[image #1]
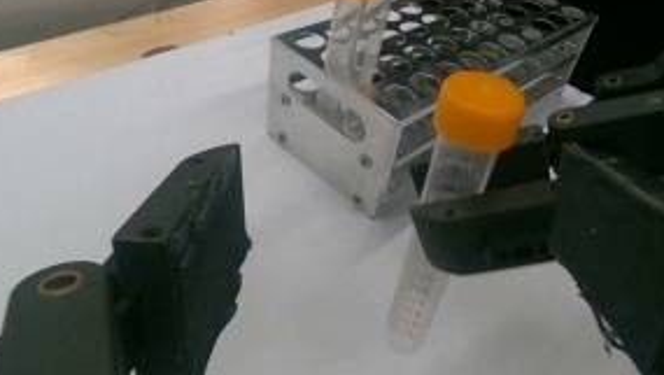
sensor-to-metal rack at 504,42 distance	33 centimetres
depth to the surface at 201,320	9 centimetres
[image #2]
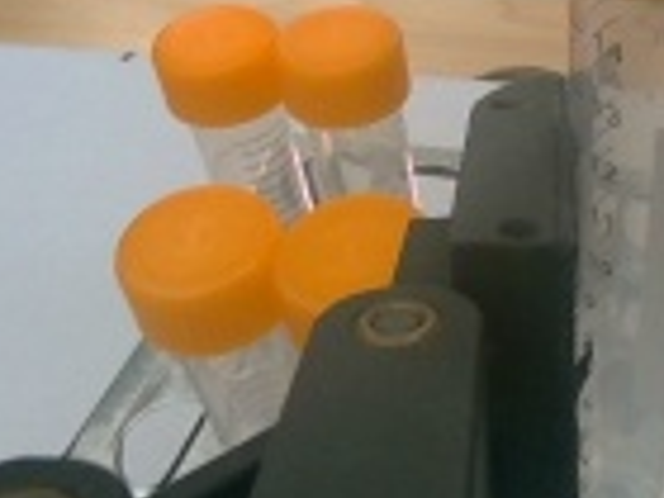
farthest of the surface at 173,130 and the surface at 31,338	the surface at 173,130
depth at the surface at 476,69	42 centimetres
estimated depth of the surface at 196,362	14 centimetres
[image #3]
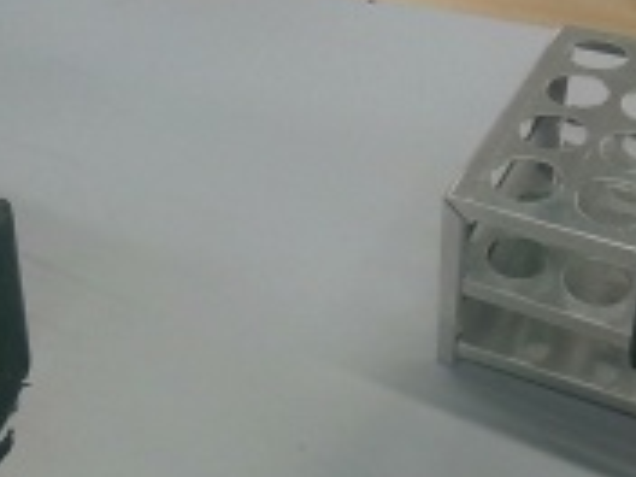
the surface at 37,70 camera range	43 centimetres
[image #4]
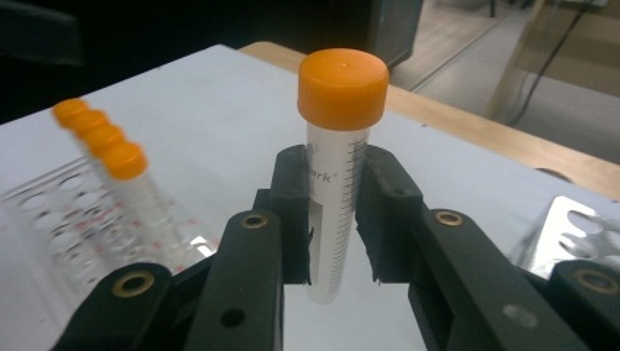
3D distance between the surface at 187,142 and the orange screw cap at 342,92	34 centimetres
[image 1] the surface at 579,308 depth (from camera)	27 centimetres
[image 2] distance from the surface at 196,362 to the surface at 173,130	26 centimetres
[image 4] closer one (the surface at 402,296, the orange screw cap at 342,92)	the orange screw cap at 342,92
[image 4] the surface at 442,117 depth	45 centimetres
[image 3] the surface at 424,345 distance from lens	27 centimetres
